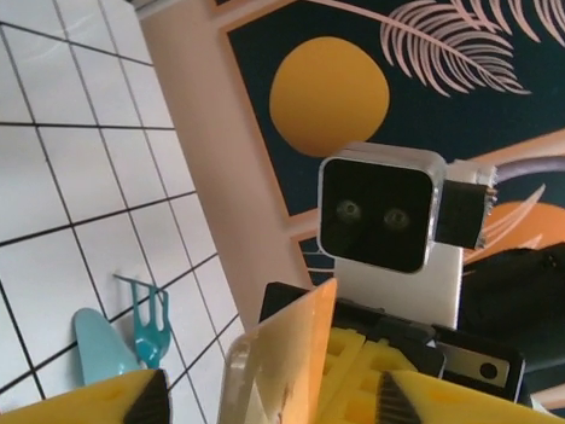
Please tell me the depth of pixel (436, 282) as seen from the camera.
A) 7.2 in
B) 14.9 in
A
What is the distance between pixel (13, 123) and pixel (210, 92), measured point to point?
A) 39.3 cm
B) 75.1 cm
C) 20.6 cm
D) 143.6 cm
A
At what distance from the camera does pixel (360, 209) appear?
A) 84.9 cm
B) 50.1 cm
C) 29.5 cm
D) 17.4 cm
D
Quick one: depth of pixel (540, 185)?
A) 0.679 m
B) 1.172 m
A
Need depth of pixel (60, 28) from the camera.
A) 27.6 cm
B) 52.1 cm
B
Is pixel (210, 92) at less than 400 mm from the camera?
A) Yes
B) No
B
